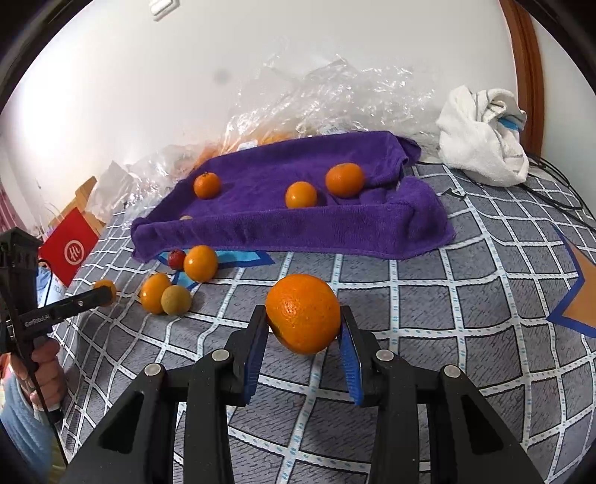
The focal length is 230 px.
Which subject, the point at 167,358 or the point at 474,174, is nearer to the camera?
the point at 167,358

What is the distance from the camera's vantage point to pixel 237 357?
7.7cm

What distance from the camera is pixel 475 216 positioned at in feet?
0.527

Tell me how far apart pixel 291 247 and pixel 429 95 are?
1.235 feet

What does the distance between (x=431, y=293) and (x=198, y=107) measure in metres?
0.619

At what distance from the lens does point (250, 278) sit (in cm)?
19.1

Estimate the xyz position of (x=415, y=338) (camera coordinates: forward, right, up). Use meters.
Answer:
(0.115, 0.065, -0.049)

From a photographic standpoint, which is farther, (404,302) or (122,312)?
(122,312)

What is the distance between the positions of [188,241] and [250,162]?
0.197 metres

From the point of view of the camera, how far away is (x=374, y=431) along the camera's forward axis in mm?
84

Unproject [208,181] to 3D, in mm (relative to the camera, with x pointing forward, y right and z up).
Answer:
(309, -139, 108)

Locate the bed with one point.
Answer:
(465, 298)

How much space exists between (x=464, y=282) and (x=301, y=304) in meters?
0.117

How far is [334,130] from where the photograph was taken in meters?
0.341

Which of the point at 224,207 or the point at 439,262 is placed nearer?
the point at 439,262

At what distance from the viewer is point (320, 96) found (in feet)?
1.209

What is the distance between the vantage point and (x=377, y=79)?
310 millimetres

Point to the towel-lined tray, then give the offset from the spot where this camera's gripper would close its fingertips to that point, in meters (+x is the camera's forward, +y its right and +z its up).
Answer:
(298,223), offset (0.054, -0.005, 0.061)

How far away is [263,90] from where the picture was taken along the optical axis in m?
0.384
